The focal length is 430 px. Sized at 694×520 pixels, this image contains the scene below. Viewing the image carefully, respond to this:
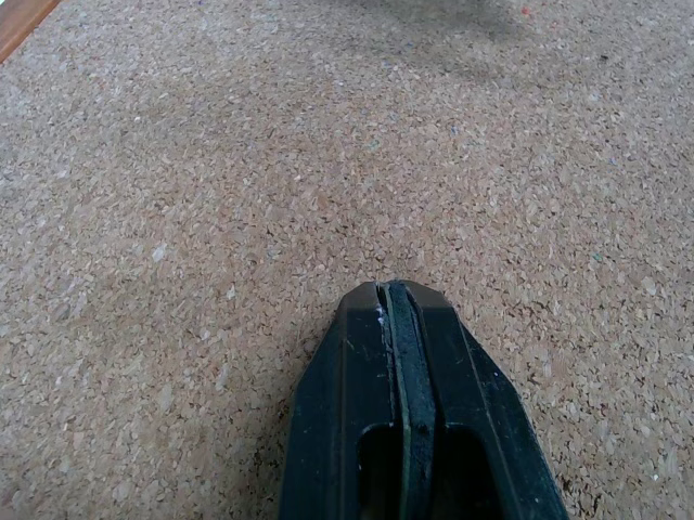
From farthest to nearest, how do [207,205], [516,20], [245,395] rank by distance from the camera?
1. [516,20]
2. [207,205]
3. [245,395]

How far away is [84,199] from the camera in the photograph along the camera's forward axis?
0.411 ft

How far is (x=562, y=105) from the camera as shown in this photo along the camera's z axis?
13.7cm

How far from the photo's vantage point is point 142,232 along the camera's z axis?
119mm

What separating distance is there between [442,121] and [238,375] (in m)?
0.097

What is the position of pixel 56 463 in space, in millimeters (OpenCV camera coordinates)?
(-64, 44, 92)

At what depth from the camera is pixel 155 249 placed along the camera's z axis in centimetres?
11.6

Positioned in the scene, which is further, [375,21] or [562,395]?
[375,21]

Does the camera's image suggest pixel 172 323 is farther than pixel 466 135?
No

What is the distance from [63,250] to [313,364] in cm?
8.8

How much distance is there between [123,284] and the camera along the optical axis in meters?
0.112

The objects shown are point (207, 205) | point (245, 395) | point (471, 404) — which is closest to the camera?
point (471, 404)

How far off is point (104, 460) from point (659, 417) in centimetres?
12.4

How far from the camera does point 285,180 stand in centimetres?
12.6

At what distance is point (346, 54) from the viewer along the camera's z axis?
0.494ft

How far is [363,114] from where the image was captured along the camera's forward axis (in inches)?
5.40

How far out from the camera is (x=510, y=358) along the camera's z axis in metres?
0.102

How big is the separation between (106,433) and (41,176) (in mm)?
85

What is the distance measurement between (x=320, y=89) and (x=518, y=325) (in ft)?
0.320

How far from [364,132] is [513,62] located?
0.201ft

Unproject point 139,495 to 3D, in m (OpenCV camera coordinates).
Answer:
(-0.044, 0.049, 0.089)

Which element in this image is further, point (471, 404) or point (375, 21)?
point (375, 21)

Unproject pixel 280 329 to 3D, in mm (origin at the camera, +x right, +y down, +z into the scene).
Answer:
(-16, 16, 105)
